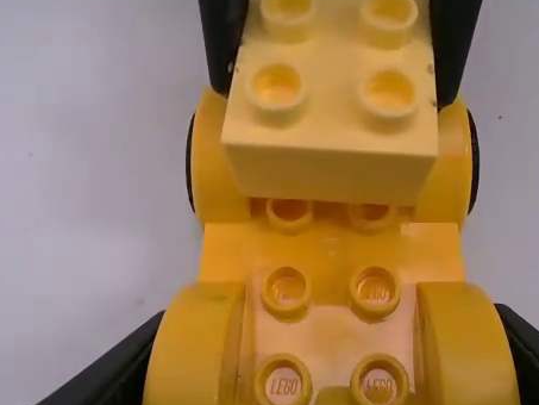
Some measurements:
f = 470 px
(1) Does aligning the hand with the dark wheel at (474, 130) involve moving right?
Solution: Yes
(2) Find the offset of the pale yellow plastic block at (331, 119) from the fingertip point, expressed in the gripper frame. Use mm.
Solution: 0 mm left / 48 mm up / 4 mm back
(3) How much more must the gripper move forward for its fingers to be level with the dark wheel at (474, 130) (mm)?
Solution: 23 mm
